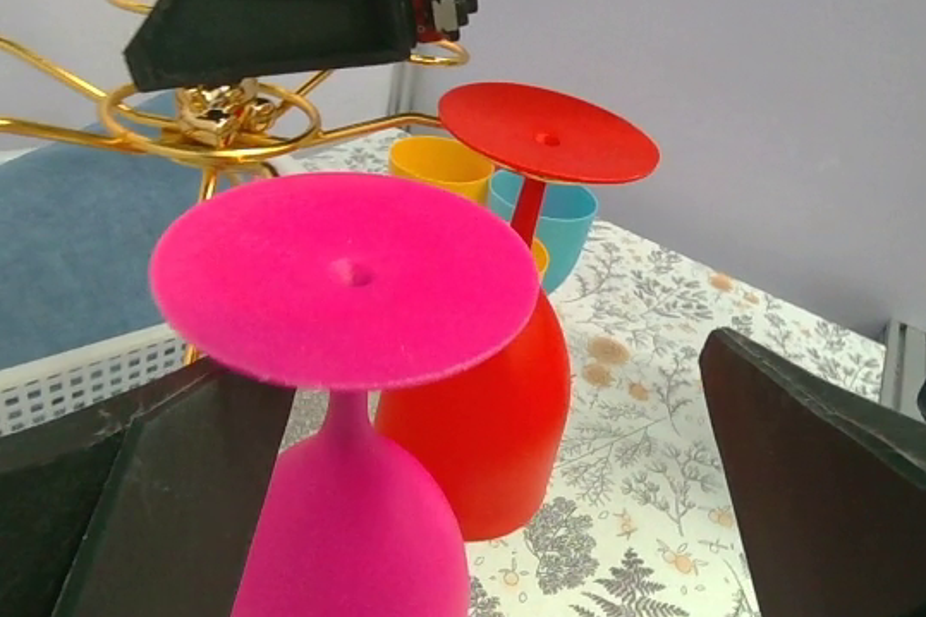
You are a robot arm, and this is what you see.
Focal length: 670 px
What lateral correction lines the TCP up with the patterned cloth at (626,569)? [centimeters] Approximately 8.1 centimeters right.
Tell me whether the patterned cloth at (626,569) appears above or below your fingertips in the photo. In the photo, the patterned cloth at (626,569) is below the fingertips.
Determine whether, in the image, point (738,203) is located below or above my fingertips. Point (738,203) appears above the fingertips in the image.
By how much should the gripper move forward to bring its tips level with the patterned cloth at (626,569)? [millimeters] About 41 millimeters.
